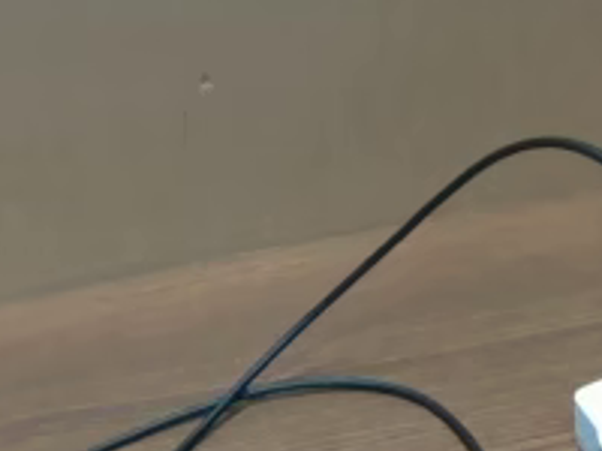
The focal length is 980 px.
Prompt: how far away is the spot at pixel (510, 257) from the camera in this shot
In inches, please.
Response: 22.4in

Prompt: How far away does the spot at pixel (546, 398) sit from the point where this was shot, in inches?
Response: 17.1in

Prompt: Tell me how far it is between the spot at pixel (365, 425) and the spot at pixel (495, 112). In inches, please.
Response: 10.3in

